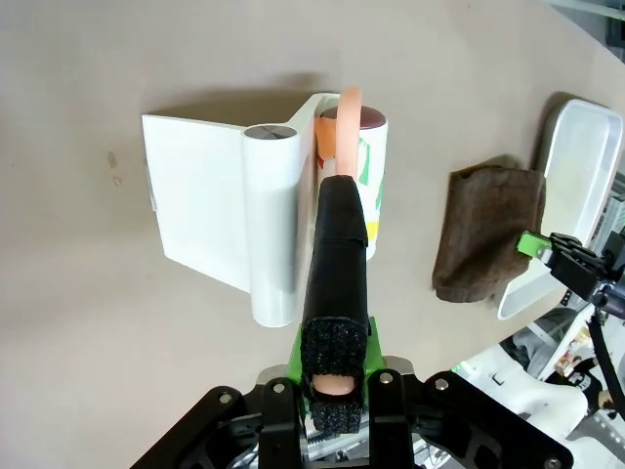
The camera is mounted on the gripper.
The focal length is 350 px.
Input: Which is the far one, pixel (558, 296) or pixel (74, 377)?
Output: Pixel (558, 296).
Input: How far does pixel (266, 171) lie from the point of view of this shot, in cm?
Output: About 14.6 cm.
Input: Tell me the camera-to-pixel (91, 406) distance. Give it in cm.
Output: About 28.2 cm.
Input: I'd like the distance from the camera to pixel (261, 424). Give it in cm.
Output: About 9.1 cm.
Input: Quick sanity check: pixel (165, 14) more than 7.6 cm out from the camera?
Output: Yes.
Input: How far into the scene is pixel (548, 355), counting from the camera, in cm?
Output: About 186.7 cm.
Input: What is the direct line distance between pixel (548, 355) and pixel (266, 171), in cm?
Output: About 237.9 cm.
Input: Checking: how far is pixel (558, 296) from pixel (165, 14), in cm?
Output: About 93.9 cm.
